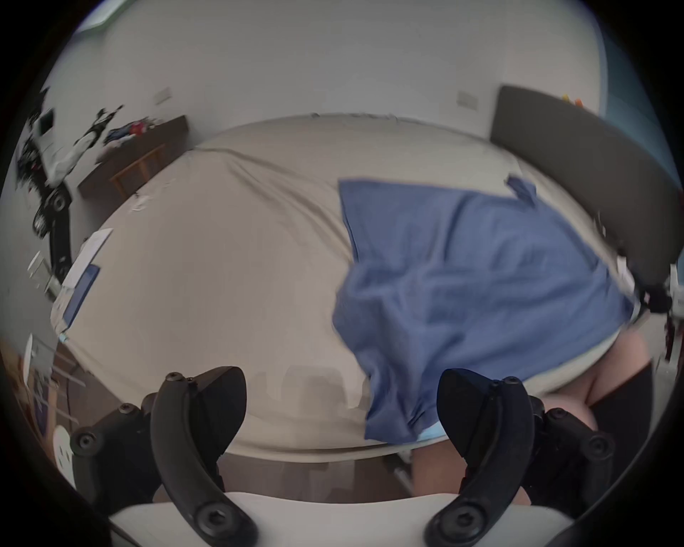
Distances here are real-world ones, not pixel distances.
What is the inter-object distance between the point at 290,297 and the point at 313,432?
0.125 meters

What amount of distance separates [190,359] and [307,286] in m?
0.142

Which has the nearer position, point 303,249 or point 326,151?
point 303,249

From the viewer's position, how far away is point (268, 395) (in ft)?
0.450

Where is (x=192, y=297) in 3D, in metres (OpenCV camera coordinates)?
(-0.174, 0.027, 0.193)

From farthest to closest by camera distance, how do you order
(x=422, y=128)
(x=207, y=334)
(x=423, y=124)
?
(x=423, y=124) > (x=422, y=128) > (x=207, y=334)

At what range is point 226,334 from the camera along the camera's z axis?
0.169 meters

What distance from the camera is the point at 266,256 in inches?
9.10

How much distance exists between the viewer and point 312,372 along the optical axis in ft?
0.497

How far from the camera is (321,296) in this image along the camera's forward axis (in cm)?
19.8

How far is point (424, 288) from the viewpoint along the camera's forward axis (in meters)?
0.193

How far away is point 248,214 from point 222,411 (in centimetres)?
28.7

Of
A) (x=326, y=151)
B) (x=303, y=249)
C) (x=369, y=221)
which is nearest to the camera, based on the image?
(x=303, y=249)

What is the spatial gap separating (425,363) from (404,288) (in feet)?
0.253

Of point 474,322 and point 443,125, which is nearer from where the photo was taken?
point 474,322

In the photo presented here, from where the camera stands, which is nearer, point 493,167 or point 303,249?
point 303,249

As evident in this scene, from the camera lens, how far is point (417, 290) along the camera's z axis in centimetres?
19.3

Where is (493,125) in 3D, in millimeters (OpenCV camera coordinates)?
(1106, -1088, 935)

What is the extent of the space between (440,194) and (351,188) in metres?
0.163

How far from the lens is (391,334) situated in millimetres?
164

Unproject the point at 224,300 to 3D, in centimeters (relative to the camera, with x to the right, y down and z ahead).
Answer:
(-12.5, 2.7, 19.2)

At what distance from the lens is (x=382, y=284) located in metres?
0.202

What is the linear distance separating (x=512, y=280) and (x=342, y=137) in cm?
62.0
